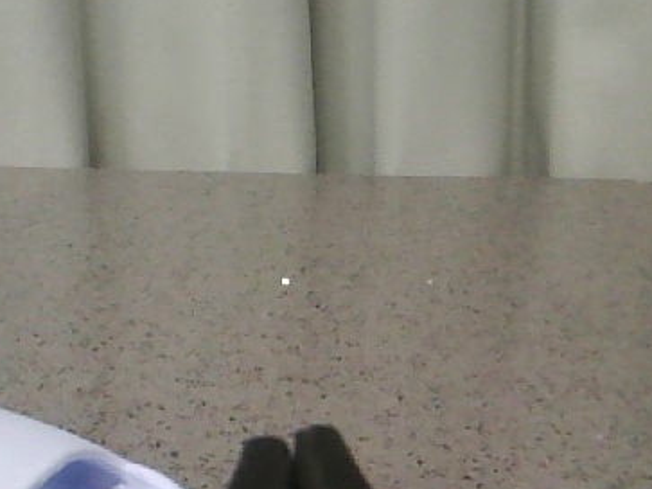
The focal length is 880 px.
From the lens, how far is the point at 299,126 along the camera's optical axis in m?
0.63

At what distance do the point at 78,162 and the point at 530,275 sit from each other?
1.150ft

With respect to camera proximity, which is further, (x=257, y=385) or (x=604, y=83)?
(x=604, y=83)

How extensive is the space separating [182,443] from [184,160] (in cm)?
37.2

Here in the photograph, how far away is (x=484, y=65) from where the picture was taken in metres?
0.62

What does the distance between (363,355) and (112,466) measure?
145 millimetres

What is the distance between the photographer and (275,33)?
0.61 metres

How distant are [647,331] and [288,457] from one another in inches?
12.99

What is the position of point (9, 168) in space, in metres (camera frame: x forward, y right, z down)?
(0.637, -0.231, -0.056)

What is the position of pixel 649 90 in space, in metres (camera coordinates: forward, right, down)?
(0.614, 0.220, -0.105)

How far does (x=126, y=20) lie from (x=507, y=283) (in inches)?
13.52

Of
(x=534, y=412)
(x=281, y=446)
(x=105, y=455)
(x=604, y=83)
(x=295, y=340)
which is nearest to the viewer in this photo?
(x=281, y=446)

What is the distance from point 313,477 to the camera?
98 millimetres

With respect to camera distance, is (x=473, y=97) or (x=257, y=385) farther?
(x=473, y=97)

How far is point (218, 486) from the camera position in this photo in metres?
0.28

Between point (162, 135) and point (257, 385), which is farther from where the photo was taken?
point (162, 135)

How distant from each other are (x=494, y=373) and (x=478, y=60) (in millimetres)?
313

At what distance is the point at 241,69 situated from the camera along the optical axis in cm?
61.6

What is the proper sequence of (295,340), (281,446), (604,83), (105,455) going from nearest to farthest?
1. (281,446)
2. (105,455)
3. (295,340)
4. (604,83)

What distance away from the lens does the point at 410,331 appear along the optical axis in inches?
15.54

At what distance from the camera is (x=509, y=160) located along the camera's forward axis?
2.119 feet

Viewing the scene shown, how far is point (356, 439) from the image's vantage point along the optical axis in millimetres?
311

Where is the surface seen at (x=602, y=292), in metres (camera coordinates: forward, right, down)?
(0.439, 0.136, 0.024)
